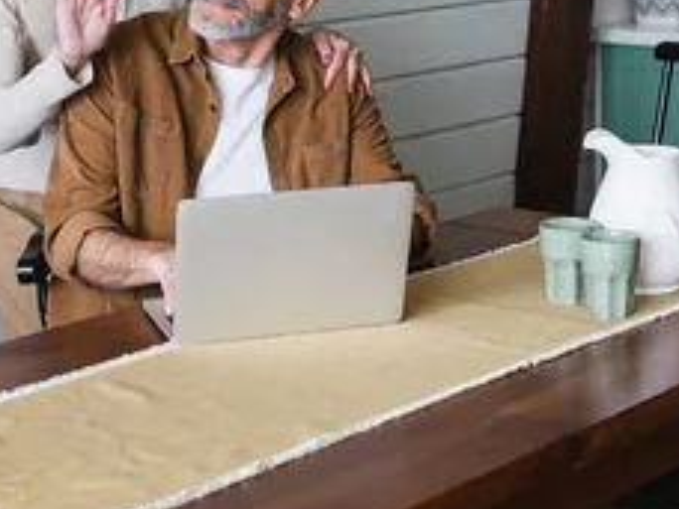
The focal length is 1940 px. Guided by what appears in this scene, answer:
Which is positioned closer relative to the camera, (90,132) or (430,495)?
(430,495)

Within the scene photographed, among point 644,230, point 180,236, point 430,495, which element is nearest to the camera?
point 430,495

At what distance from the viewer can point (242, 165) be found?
296 cm

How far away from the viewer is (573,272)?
2661 millimetres

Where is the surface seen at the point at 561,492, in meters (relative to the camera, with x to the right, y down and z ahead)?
(0.25, 0.26, 2.18)

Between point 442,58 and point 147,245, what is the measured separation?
1818 mm

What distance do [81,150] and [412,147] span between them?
1.64m

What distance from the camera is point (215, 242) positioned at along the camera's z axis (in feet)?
7.63

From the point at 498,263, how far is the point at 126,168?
0.57 meters

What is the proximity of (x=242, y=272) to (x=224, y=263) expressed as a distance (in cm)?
3

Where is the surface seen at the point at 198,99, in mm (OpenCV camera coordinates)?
(-214, -234, 2925)

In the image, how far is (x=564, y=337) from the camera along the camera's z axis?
2516mm

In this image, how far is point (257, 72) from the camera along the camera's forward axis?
2.96 metres

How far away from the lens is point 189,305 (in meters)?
2.39

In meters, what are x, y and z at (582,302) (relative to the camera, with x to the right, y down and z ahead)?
(0.33, 0.07, 2.67)

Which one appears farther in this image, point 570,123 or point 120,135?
point 570,123

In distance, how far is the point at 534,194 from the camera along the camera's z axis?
477 cm

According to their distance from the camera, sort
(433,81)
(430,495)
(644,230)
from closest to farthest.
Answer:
1. (430,495)
2. (644,230)
3. (433,81)

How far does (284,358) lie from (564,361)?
349 millimetres

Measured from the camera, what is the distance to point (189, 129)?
115 inches

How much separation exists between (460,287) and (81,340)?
0.59 m

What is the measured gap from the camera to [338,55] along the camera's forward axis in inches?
118

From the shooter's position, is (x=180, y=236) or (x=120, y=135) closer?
(x=180, y=236)
